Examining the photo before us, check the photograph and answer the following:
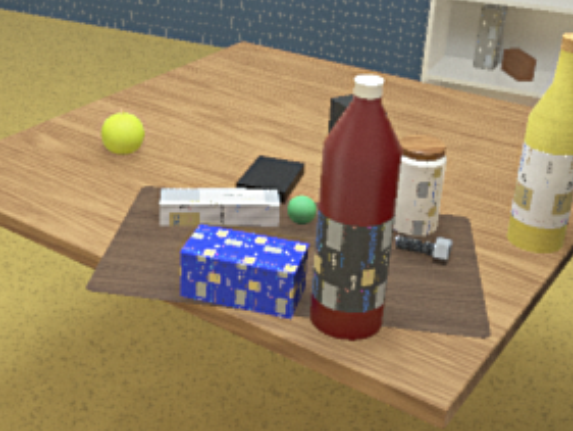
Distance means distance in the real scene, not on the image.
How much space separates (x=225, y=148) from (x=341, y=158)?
605mm

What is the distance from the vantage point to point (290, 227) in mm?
1294

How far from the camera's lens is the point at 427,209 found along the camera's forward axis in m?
1.267

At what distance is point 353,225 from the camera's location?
98.6 cm

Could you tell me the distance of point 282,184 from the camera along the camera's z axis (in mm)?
1368

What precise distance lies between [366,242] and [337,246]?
3.3 centimetres

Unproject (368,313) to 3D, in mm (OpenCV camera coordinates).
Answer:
(94, 114, 1048)

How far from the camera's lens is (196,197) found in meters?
1.282

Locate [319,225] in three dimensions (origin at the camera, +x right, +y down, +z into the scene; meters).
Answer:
(0.037, 0.011, 1.022)

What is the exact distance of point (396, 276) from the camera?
3.913ft

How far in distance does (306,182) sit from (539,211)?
1.200 feet

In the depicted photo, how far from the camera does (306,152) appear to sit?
5.044 ft

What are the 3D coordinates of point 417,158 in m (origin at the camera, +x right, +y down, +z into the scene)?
(0.179, -0.080, 1.232)

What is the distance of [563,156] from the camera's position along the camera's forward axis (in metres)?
1.202

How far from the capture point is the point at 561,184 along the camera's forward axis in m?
1.222
